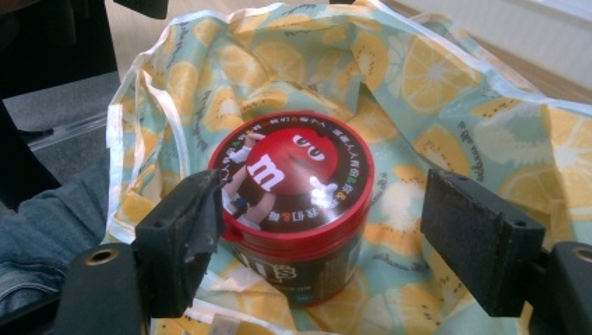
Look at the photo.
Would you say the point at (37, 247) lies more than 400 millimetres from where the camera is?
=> Nope.
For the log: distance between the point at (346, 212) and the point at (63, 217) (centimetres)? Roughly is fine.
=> 31 centimetres.
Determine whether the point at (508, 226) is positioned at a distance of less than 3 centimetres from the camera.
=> Nope.
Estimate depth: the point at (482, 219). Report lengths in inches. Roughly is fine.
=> 3 inches.
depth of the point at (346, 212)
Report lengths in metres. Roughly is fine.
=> 0.11 metres.
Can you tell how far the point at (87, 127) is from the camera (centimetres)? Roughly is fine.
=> 127 centimetres.
